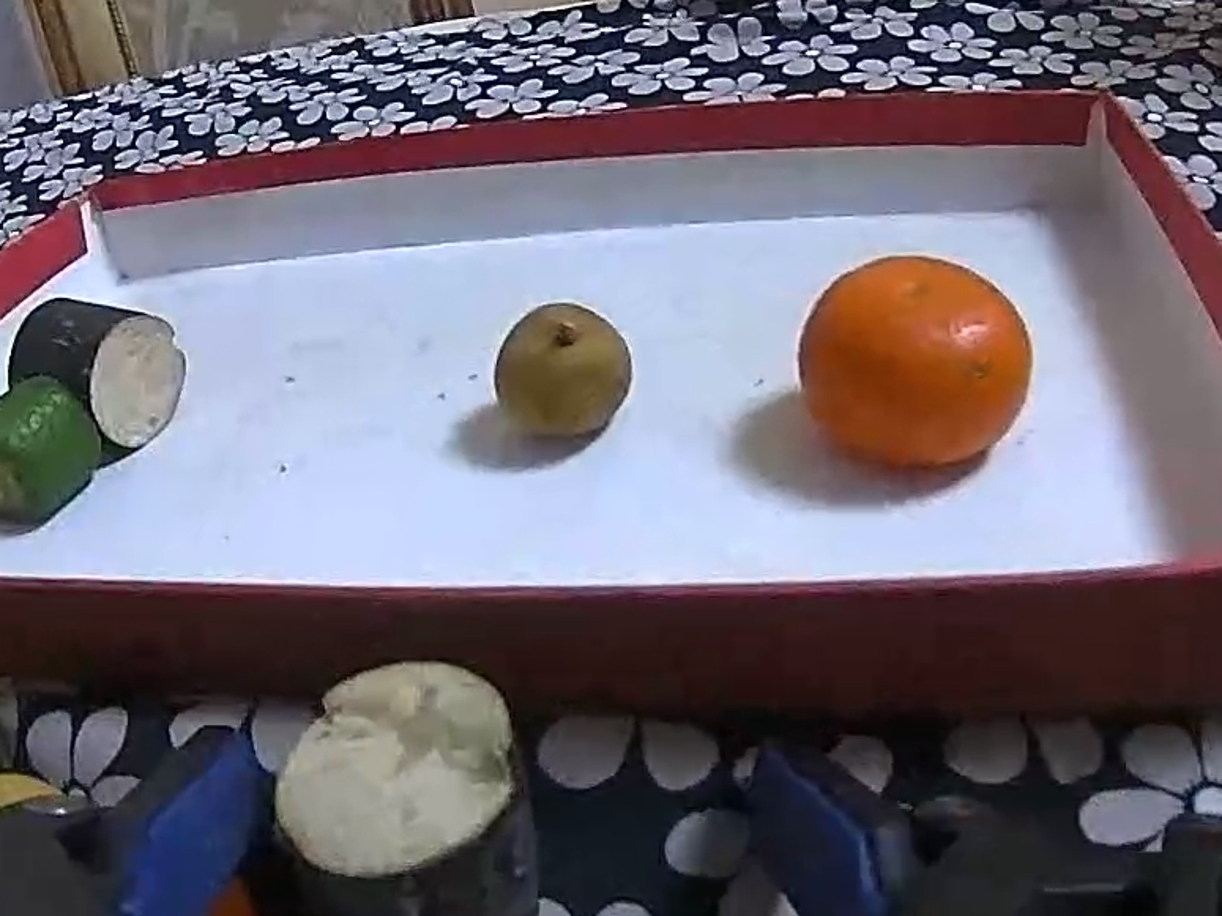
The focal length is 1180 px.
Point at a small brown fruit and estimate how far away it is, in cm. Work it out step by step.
Location: (562, 364)
Endpoints: (494, 370), (631, 370)
Size in pixels = 631 - 494 = 137 px
True size ≈ 2.8 cm
Distance = focal length · true size / size in pixels = 1180 · 2.8 / 137 = 24.1 cm
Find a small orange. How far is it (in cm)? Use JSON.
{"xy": [912, 357], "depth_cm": 20.3}
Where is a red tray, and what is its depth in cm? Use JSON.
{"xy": [308, 464], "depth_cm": 26.2}
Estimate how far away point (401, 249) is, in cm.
35.0
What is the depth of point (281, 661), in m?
0.182
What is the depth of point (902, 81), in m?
0.415
